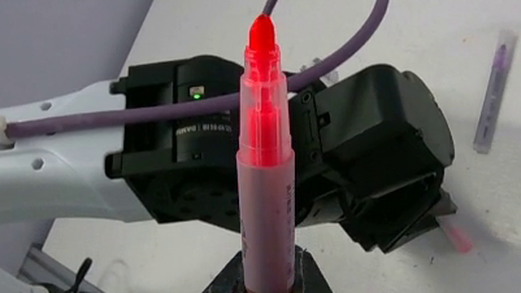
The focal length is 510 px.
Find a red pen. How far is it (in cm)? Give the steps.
Location: (265, 152)
Opposite edges: (241, 217), (292, 217)
Span in the image = 292 - 241 = 51 px
True span ≈ 1.0 cm
Depth = focal length · true span / span in the image = 510 · 1.0 / 51 = 10.0 cm
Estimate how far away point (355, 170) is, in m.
0.264
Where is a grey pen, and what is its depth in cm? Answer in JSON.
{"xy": [485, 130], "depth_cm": 45.7}
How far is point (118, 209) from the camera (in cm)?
25.1
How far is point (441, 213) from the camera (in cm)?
40.2
